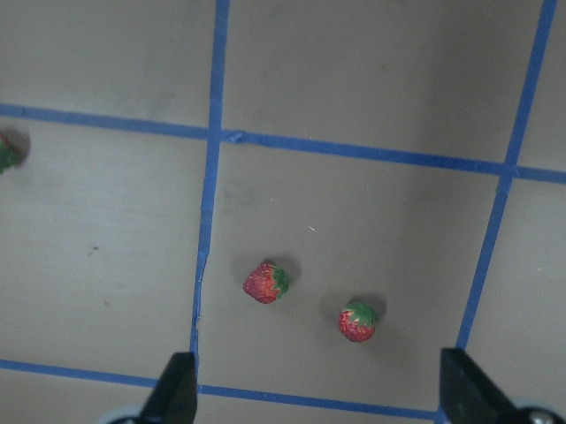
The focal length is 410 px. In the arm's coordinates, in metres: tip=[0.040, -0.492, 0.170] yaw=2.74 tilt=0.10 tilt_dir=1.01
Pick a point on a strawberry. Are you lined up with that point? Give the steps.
Strawberry: pixel (266, 284)
Going straight down, the gripper lands at: (304, 235)
Gap right in the picture ≈ -0.031 m
Gap up in the picture ≈ -0.033 m
Picture right, in the arm's axes = (cos(yaw), sin(yaw)) = (cos(2.74), sin(2.74)) = (-0.920, 0.391)
Picture up, in the arm's axes = (-sin(yaw), cos(yaw)) = (-0.391, -0.920)
Move = gap right · picture right + gap up · picture up = -0.031 · (-0.920, 0.391) + (-0.033) · (-0.391, -0.920) = (0.041, 0.018) m
New position = tip + move = (0.040, -0.492) + (0.041, 0.018) = (0.081, -0.474) m
Distance to move = √(0.041² + 0.018²) = 0.045 m
Lined up (within 0.02 m)? 0.045 ≥ 0.02, so no
